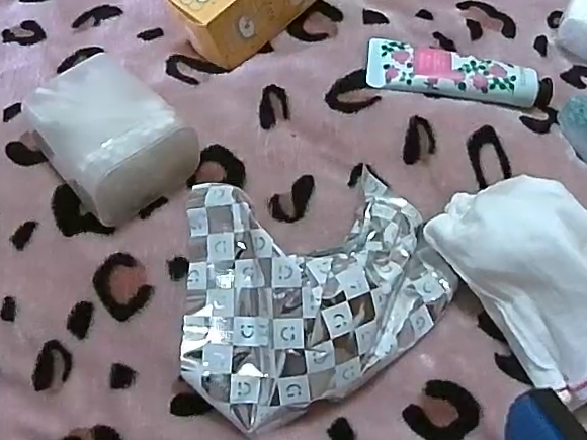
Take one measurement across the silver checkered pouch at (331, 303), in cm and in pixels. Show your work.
True size ≈ 12.8 cm
Edges: (183, 309), (452, 299)
Apparent size = sqrt((452 - 183)^2 + (309 - 299)^2) = 269 px
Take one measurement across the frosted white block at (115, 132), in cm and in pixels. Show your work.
True size ≈ 6.3 cm
Edges: (62, 177), (160, 96)
Apparent size = sqrt((160 - 62)^2 + (177 - 96)^2) = 127 px
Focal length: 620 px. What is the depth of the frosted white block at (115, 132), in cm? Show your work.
Depth = focal length * true size / apparent size = 620 * 6.3 / 127 = 30.8 cm
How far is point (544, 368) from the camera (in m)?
0.26
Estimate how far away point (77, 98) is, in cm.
30.3
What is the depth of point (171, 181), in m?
0.32
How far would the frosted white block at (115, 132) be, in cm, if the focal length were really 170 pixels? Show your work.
Depth = focal length * true size / apparent size = 170 * 6.3 / 127 = 8.4 cm
